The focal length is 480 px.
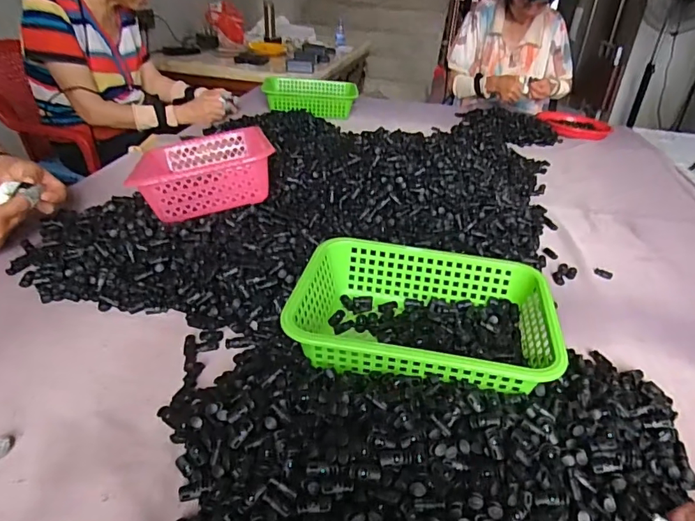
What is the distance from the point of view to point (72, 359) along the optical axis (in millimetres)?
572

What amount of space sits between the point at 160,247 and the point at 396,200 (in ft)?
1.155

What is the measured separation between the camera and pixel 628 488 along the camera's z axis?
40.7 cm

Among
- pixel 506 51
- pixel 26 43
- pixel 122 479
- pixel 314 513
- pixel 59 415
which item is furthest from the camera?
pixel 506 51

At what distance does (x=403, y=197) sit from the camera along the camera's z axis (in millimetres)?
760

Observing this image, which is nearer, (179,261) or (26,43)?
(179,261)

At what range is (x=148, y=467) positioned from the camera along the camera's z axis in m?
0.433

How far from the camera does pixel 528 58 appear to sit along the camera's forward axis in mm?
1866

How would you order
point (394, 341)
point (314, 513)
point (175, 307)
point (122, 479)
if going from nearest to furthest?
point (314, 513), point (122, 479), point (394, 341), point (175, 307)

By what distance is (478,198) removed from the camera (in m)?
0.816

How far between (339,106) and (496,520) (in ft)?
4.741

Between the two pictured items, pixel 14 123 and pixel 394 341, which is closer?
pixel 394 341

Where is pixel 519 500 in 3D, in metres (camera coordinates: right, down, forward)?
(0.138, 0.192, 0.375)

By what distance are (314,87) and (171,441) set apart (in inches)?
55.66

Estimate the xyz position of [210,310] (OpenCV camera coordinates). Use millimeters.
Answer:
(-173, 65, 630)

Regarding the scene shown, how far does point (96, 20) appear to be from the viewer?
1.404 meters

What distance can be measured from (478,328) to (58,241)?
625 mm

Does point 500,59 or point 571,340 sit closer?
point 571,340

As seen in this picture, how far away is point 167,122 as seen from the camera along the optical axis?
145.9 centimetres

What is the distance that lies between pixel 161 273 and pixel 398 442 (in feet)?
1.353

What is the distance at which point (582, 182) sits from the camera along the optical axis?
125.2 cm

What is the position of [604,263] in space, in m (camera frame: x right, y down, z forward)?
(0.442, 0.006, 0.804)

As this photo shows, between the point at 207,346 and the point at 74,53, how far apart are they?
1.125 meters
